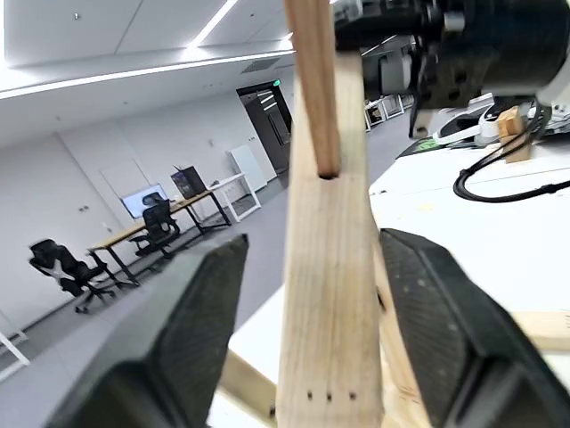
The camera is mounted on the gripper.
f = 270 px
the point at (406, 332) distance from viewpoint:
8.9 cm
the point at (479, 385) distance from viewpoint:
5.7 cm
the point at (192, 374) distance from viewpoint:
6.2 cm
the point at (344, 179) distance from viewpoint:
10.6 cm
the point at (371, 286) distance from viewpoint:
9.2 cm
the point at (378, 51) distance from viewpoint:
16.8 cm
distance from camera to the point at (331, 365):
8.6 cm
